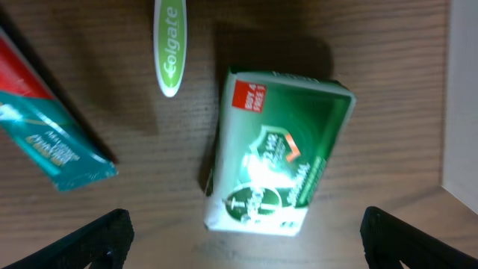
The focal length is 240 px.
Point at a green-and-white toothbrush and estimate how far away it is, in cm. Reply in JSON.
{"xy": [170, 48], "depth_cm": 9.9}
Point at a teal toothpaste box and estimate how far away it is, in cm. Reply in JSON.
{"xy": [48, 130], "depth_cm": 10.8}
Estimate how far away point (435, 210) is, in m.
0.182
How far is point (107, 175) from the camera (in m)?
0.130
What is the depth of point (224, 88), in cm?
10.1
